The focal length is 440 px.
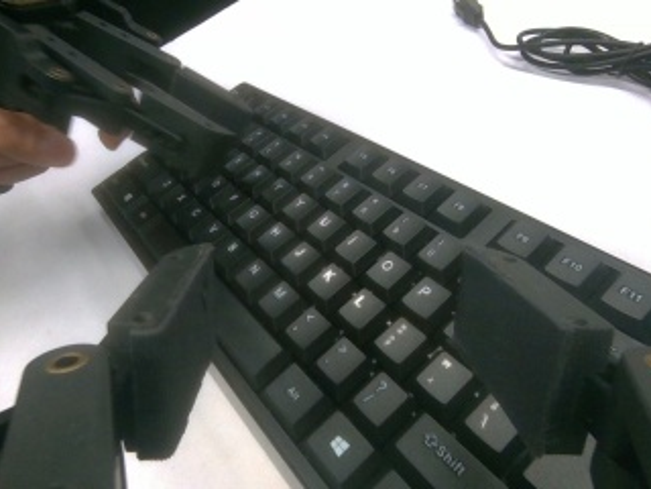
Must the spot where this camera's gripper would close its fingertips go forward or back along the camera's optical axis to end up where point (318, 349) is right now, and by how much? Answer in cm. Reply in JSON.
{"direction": "forward", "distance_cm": 5.0}

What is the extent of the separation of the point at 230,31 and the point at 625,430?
44.1 centimetres

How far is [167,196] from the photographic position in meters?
0.24

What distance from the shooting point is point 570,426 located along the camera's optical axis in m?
0.07

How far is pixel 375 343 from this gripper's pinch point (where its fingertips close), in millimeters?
53

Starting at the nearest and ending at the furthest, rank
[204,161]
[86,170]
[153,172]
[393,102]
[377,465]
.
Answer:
[377,465] < [204,161] < [153,172] < [393,102] < [86,170]

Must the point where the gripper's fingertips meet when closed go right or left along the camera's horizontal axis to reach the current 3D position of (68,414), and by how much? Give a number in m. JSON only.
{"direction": "left", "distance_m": 0.033}

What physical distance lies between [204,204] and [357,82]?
144 millimetres

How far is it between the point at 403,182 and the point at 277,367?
0.10 meters

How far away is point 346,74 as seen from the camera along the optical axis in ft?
1.04

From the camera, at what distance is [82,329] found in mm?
218

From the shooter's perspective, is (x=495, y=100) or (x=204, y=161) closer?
(x=204, y=161)

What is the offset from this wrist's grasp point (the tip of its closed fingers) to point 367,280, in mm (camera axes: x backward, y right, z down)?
(-63, 15, 7)

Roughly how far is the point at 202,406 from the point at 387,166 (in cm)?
13.4

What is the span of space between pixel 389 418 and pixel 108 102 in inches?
5.99

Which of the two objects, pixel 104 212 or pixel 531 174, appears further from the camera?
pixel 104 212

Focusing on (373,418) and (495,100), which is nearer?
(373,418)

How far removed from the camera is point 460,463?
128mm

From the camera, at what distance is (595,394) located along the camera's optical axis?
0.07 metres

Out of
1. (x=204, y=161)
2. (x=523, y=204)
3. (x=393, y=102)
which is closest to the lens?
(x=204, y=161)

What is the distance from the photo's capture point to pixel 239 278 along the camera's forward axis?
0.19 m

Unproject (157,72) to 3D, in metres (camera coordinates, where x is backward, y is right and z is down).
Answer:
(-0.210, -0.082, -0.084)

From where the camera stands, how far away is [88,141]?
339 mm

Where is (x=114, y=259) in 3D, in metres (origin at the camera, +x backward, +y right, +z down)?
(-0.246, -0.121, 0.009)

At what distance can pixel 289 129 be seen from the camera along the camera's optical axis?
0.26m

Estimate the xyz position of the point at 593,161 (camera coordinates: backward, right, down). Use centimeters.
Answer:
(-21.5, 12.5, -3.9)

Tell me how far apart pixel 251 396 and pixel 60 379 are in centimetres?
10.8
